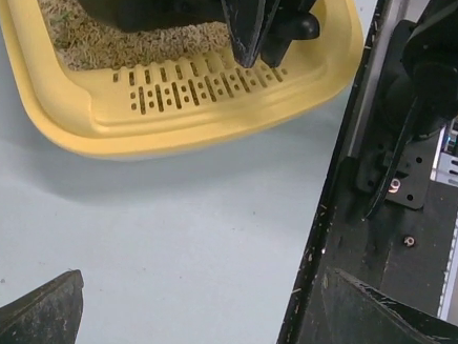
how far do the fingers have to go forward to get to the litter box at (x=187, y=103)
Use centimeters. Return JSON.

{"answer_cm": 17.7}

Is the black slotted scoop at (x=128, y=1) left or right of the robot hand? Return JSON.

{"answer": "left"}

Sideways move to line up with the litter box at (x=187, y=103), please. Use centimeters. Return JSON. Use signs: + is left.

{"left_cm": 1.3}

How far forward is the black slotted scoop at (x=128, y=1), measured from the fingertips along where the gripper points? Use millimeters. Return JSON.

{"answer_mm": 221}

